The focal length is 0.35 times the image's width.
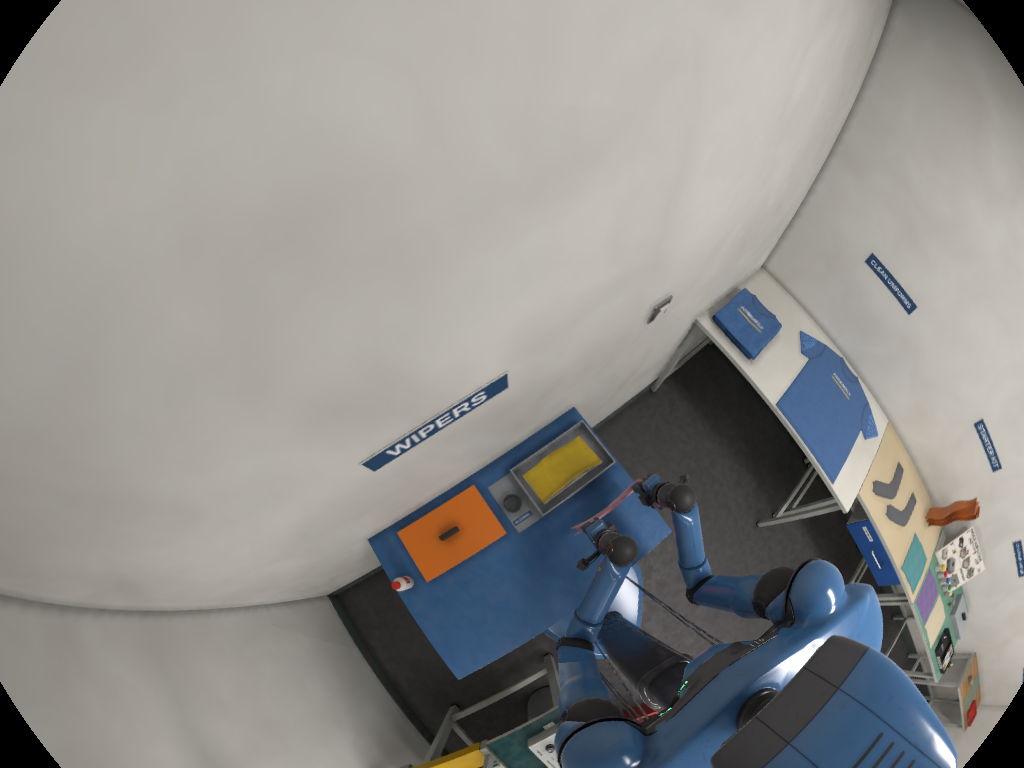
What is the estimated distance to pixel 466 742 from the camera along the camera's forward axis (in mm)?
1159

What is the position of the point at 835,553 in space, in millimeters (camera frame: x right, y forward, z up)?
(2323, 1599, -1217)

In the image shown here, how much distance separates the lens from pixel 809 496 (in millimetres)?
1809

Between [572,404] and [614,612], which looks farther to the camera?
[614,612]

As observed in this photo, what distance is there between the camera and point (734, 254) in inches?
43.56

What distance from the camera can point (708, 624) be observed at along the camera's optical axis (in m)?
1.538

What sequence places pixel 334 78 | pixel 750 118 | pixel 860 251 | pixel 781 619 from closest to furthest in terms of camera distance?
pixel 334 78, pixel 781 619, pixel 750 118, pixel 860 251

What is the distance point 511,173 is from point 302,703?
173.7 cm

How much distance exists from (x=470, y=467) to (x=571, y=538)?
415 mm

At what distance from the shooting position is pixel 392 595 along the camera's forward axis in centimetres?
169.2

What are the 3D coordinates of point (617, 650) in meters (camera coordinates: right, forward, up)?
(0.365, 0.958, -0.923)

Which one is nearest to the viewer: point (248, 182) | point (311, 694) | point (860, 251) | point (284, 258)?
point (248, 182)

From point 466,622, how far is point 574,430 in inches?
30.46

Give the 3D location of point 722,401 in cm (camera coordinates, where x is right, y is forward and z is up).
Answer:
(143.9, 214.9, -12.0)

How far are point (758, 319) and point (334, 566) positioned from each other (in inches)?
85.37

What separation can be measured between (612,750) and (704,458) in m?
2.018

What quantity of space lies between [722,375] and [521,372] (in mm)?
2070

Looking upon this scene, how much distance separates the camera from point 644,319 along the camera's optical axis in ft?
3.357

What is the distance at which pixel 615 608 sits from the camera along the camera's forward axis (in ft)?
4.658

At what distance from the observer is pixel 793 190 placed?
976 millimetres

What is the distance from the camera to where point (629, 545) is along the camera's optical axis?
719mm

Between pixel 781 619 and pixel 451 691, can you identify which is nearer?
pixel 781 619

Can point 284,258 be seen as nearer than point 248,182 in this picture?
No
